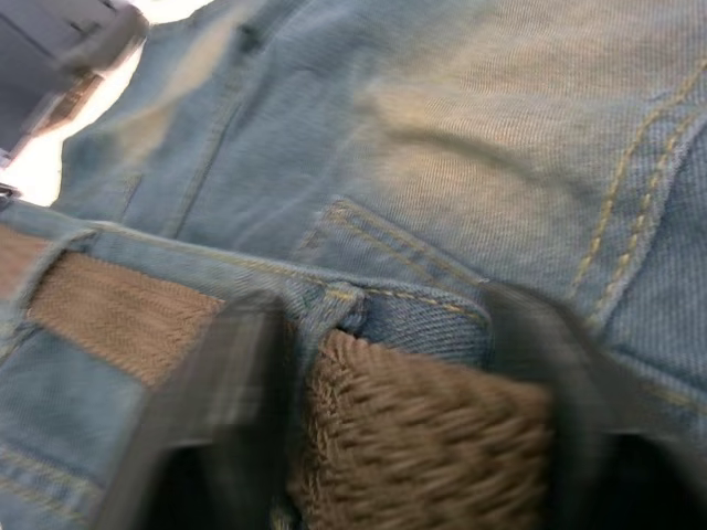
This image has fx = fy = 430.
Input: Of the point at (267, 354) and the point at (213, 76), which is a longer way from the camera? Use a full sentence.
Output: Measured from the camera, the farther of the point at (267, 354) and the point at (213, 76) is the point at (213, 76).
Input: For this photo, is the point at (565, 129) or the belt seen at (425, 432) closer to the camera? Use a full sentence.
Output: In the depth comparison of the point at (565, 129) and the belt seen at (425, 432), the closer one is the belt seen at (425, 432).
Input: Based on this photo, what's the distance between the point at (462, 218) and the point at (357, 297) (centimetres)? Use a full sentence.
Output: In the real scene, the point at (462, 218) and the point at (357, 297) are separated by 3.9 centimetres, point to point.
